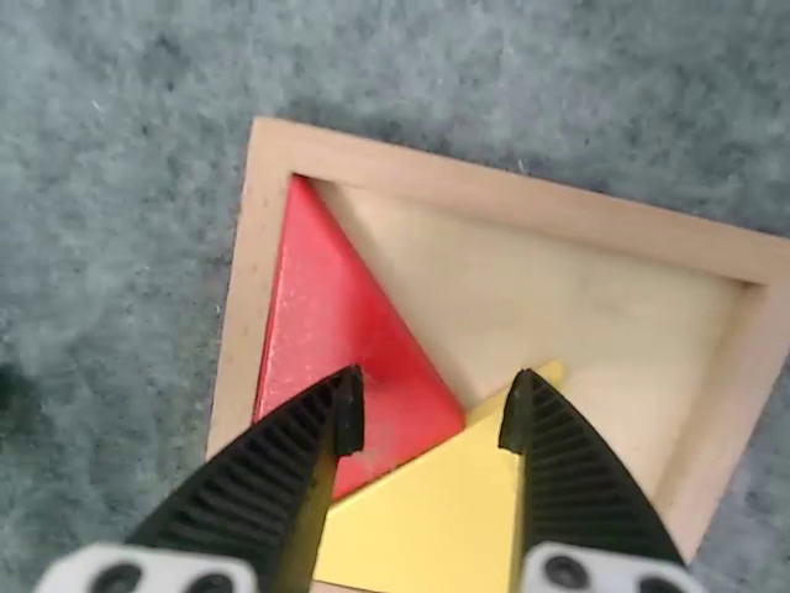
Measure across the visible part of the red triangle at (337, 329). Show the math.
Real size ≈ 3.9 cm
Opposite edges: (258, 383), (387, 296)
Apparent size = sqrt((387 - 258)^2 + (383 - 296)^2) = 156 px
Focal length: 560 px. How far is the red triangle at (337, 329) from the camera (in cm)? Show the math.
Depth = focal length * real size / apparent size = 560 * 3.9 / 156 = 14.0 cm
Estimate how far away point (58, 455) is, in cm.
15.0
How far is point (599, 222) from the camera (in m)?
0.12
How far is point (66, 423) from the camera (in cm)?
14.7
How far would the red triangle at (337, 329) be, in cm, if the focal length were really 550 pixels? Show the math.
Depth = focal length * real size / apparent size = 550 * 3.9 / 156 = 13.8 cm
